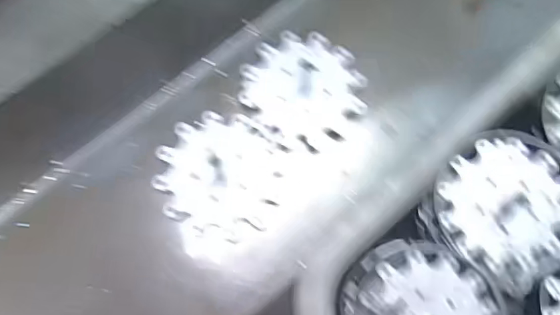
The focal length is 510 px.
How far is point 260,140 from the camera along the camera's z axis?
2.049ft

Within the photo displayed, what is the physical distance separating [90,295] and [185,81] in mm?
282

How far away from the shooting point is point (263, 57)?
65.0 cm

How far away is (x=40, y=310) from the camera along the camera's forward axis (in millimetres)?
588

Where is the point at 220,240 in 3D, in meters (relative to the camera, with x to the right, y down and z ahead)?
(-0.068, 0.099, 0.599)

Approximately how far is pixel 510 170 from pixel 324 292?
0.943 ft

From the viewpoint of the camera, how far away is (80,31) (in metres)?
0.48

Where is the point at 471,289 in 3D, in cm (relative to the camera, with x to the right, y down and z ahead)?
(21.2, 14.5, 54.6)

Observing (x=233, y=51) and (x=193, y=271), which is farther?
(x=233, y=51)

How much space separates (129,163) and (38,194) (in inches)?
4.53

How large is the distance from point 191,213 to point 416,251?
0.26m

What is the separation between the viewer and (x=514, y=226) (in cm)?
58.7

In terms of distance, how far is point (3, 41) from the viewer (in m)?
0.47

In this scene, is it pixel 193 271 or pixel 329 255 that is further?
pixel 193 271

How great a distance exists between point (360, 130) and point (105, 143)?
31.9 cm

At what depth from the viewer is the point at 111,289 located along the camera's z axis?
0.59 metres

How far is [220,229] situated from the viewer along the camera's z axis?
0.60 metres

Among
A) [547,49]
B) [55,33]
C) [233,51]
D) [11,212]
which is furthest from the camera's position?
[233,51]

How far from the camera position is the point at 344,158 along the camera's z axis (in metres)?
0.65

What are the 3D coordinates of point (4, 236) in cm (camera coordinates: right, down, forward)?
(-32.1, 9.3, 60.6)

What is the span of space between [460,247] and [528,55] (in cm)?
23.0

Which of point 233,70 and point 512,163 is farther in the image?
point 233,70

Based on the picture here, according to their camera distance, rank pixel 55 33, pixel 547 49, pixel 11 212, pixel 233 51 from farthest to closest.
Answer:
pixel 233 51 → pixel 11 212 → pixel 547 49 → pixel 55 33
